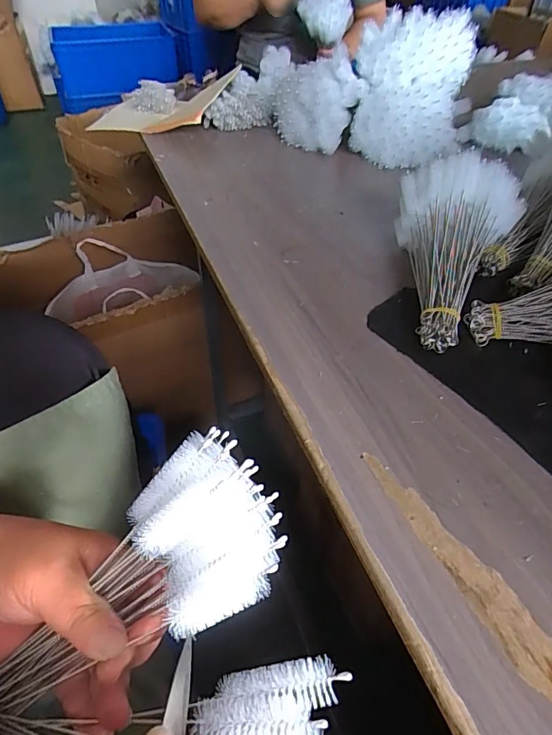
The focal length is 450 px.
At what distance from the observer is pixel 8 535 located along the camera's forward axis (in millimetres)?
246

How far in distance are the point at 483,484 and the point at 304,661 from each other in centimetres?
17.1

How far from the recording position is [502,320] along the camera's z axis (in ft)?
1.282

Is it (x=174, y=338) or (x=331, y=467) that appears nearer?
(x=331, y=467)

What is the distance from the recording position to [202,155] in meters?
0.740

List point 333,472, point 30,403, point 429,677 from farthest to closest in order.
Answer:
point 30,403 > point 333,472 > point 429,677

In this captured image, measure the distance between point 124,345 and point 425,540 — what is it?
0.700 m

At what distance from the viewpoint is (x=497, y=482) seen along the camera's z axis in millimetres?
304

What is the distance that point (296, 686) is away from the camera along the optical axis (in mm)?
198

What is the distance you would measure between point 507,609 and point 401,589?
0.058m

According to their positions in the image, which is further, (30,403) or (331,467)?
(30,403)

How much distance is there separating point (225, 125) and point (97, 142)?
2.620 feet

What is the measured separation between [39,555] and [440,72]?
749 millimetres

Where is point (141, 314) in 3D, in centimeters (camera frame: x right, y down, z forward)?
(-24.6, -9.6, 81.4)

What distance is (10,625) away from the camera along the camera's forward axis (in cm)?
24.1

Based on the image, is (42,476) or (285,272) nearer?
(42,476)

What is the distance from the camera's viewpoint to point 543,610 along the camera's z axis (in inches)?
9.81

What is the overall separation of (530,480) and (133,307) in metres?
0.686

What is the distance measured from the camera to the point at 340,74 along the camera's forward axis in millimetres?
653

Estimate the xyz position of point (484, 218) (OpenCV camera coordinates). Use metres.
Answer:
(0.202, -0.144, 0.431)

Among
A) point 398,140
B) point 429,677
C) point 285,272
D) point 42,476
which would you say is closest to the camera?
point 429,677

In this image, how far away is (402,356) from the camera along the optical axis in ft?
1.283

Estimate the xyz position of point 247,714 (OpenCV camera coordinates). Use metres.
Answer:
(-0.013, 0.152, 0.196)
